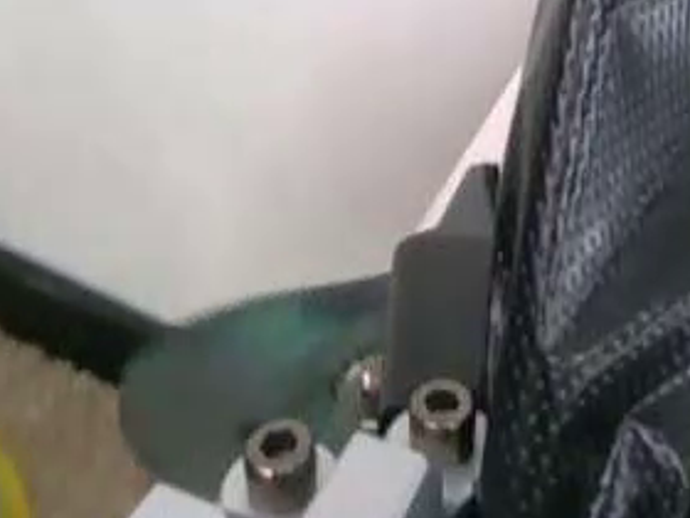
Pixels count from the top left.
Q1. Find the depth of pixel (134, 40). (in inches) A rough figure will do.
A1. I'd estimate 16 inches.

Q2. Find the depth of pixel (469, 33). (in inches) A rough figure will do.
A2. I'd estimate 15 inches.

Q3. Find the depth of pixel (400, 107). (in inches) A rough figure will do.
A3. I'd estimate 16 inches.

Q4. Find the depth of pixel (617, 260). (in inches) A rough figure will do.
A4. I'd estimate 3 inches.

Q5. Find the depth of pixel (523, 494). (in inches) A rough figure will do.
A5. I'd estimate 3 inches.

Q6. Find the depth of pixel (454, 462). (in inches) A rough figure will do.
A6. I'd estimate 4 inches.

